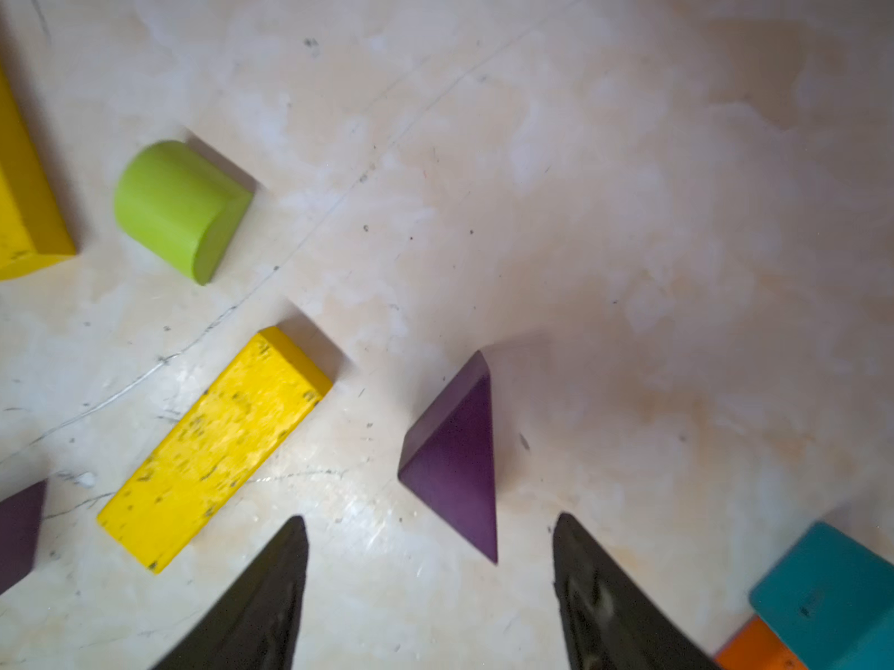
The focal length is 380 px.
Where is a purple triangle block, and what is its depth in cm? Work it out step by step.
Pixel: (446, 456)
Opposite edges: (400, 460), (492, 457)
Span in pixels = √((492 - 400)² + (460 - 457)²) = 92 px
Physical span ≈ 2.8 cm
Distance = focal length × physical span / span in pixels = 380 × 2.8 / 92 = 11.6 cm
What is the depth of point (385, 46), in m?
0.12
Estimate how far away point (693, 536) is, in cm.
14.3
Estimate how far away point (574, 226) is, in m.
0.13
